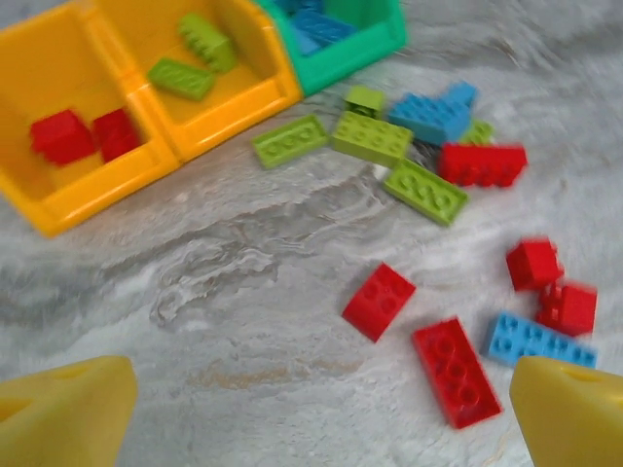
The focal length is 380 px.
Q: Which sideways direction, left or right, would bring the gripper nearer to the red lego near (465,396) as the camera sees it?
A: right
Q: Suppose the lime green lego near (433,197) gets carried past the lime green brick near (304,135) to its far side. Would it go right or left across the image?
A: left
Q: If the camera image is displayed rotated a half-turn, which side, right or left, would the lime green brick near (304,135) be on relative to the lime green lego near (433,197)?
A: right
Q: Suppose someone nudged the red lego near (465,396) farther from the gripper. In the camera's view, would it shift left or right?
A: right
